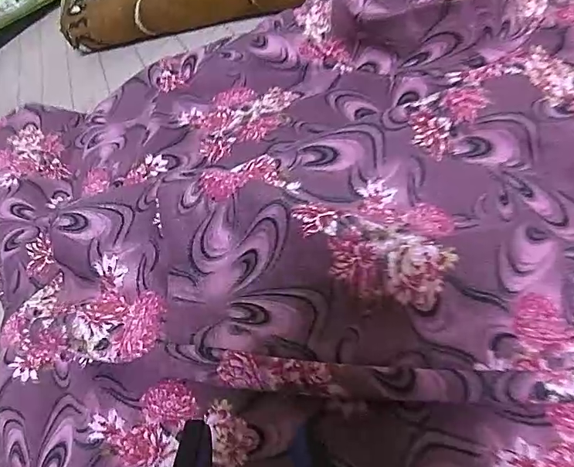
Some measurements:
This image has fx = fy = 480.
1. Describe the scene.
A large piece of purple fabric with pink and white flowers and dark swirling shapes fills most of the view. It lies in loose folds over a pale surface with thin lines. At the top there is a brown item, and a dark narrow tip pokes in at the bottom edge.
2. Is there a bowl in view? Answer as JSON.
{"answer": "no"}
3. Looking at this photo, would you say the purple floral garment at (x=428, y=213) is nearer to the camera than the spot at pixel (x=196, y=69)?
Yes.
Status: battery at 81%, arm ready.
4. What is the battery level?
81%
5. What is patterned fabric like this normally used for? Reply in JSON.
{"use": "making clothing or household textiles"}
